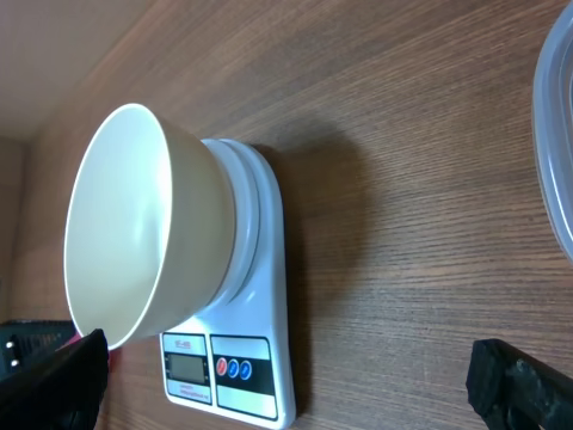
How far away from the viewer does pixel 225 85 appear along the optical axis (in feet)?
1.224

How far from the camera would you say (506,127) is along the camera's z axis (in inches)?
7.62

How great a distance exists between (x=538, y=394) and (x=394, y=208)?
166 mm

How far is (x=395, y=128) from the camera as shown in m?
0.238

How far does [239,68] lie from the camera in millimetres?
359

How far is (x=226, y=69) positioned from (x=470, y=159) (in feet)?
0.841

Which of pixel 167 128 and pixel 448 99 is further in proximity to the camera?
pixel 167 128

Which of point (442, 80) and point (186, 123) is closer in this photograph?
point (442, 80)

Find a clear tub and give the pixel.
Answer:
(567, 179)

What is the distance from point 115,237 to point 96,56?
1.396ft

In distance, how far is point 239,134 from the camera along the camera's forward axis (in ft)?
1.138

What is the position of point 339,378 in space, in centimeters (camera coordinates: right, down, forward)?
(3.4, 10.4, 24.5)

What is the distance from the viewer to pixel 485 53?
0.675ft

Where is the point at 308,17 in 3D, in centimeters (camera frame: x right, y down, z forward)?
(1.8, -15.6, 30.4)

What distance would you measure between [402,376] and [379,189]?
11.1cm

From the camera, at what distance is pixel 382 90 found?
24.8 centimetres

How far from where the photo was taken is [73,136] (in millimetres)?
674
